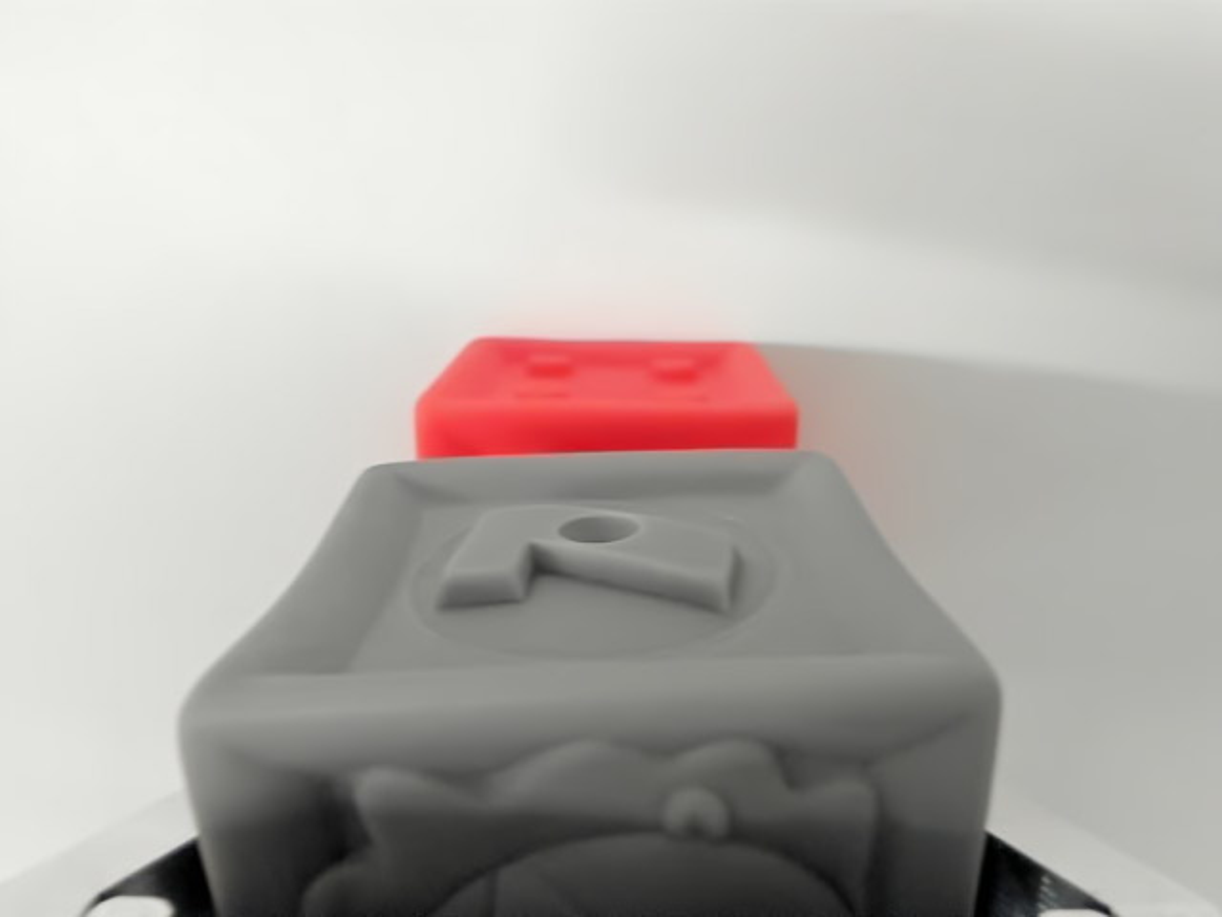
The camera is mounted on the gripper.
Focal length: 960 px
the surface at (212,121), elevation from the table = 0 millimeters
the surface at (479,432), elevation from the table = 49 millimeters
